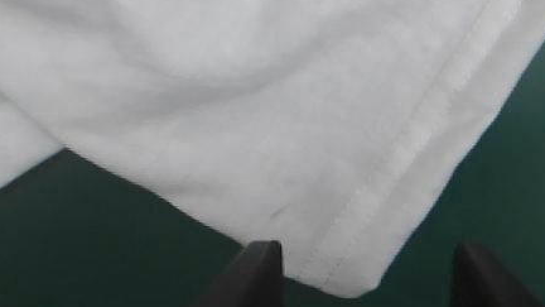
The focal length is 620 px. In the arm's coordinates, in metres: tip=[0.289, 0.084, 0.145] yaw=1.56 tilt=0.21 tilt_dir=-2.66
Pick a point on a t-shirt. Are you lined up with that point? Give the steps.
T-shirt: pixel (274, 39)
Spot straight below the gripper: (385, 196)
Error right in the picture ≈ -0.033 m
Error up in the picture ≈ 0.045 m
Picture right, in the arm's axes = (cos(yaw), sin(yaw)) = (cos(1.56), sin(1.56)) = (0.011, 1.000)
Picture up, in the arm's axes = (-sin(yaw), cos(yaw)) = (-1.000, 0.011)
Move = error right × picture right + error up × picture up = -0.033 × (0.011, 1.000) + 0.045 × (-1.000, 0.011) = (-0.045, -0.033) m
Goal = tip + move = (0.289, 0.084) + (-0.045, -0.033) = (0.244, 0.051) m
Length of the move = √((-0.045)² + (-0.033)²) = 0.056 m
Lined up (within 0.02 m)? 0.056 ≥ 0.02, so no
